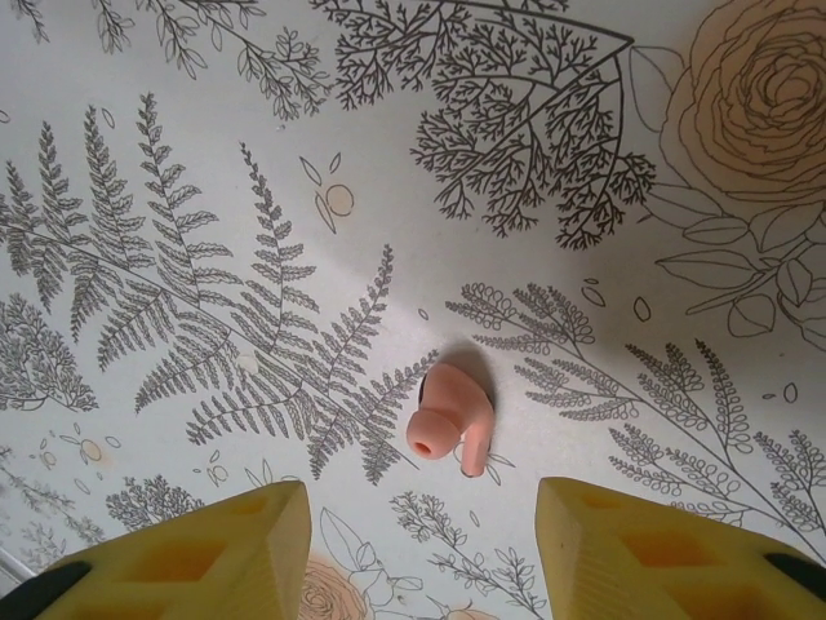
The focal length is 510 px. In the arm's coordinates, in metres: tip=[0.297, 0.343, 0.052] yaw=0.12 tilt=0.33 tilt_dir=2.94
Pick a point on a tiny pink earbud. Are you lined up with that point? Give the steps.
Tiny pink earbud: at (454, 407)
Going straight down, the gripper lands at: (451, 436)
Error right in the picture ≈ -0.001 m
Error up in the picture ≈ 0.004 m
Picture right, in the arm's axes = (cos(yaw), sin(yaw)) = (cos(0.12), sin(0.12)) = (0.993, 0.120)
Picture up, in the arm's axes = (-sin(yaw), cos(yaw)) = (-0.120, 0.993)
Move = error right * picture right + error up * picture up = -0.001 * (0.993, 0.120) + 0.004 * (-0.120, 0.993) = (-0.001, 0.004) m
New position = tip + move = (0.297, 0.343) + (-0.001, 0.004) = (0.296, 0.347) m
Distance to move = sqrt((-0.001)^2 + 0.004^2) = 0.004 m
Lined up (within 0.02 m)? 0.004 < 0.02, so yes
